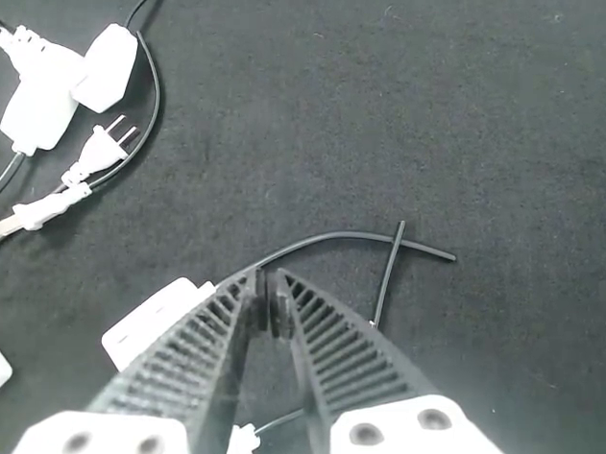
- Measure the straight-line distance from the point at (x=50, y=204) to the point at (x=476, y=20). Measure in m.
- Roughly 0.271 metres.
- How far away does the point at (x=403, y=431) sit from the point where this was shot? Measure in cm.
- About 7.5 centimetres from the camera.
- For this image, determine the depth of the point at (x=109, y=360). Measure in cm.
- Approximately 22.0 centimetres.
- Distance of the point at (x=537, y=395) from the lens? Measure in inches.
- 7.7 inches.
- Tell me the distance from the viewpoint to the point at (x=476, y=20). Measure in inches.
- Close to 10.5 inches.
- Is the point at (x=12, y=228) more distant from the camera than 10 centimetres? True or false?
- true
